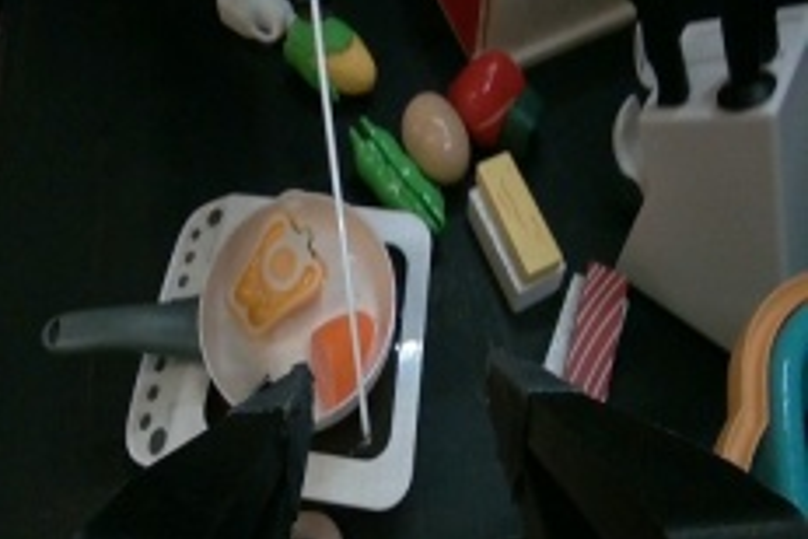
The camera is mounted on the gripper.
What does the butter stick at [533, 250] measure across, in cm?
around 3.2 cm

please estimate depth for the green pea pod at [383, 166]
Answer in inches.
around 16.6 in

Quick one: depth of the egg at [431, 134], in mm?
around 417 mm

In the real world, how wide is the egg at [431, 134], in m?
around 0.048 m

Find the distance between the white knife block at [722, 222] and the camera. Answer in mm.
around 305 mm

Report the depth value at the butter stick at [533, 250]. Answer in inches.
around 14.4 in

